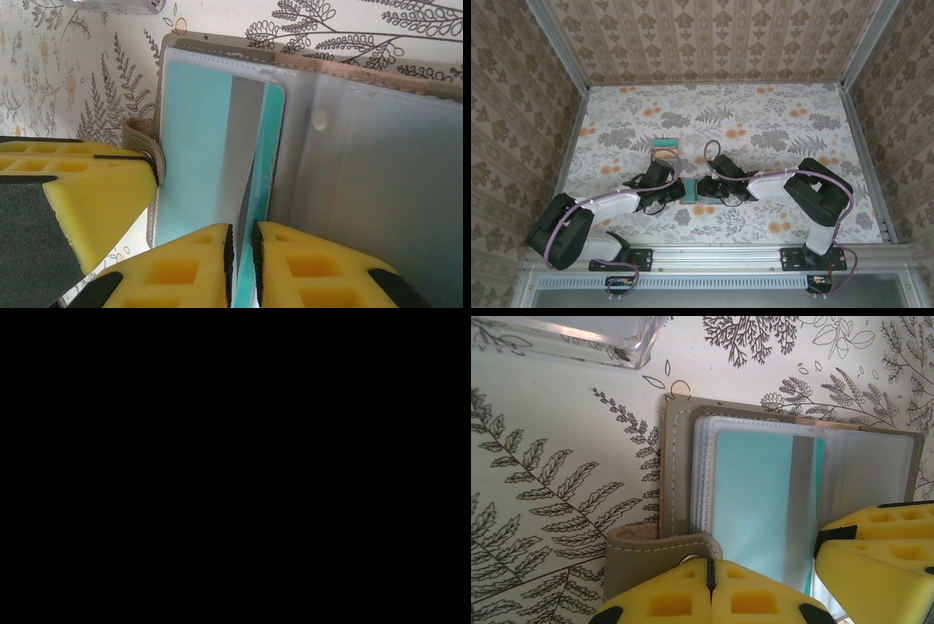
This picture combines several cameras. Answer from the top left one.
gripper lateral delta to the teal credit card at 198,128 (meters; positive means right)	-0.015
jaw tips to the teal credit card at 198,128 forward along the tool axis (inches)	1.0
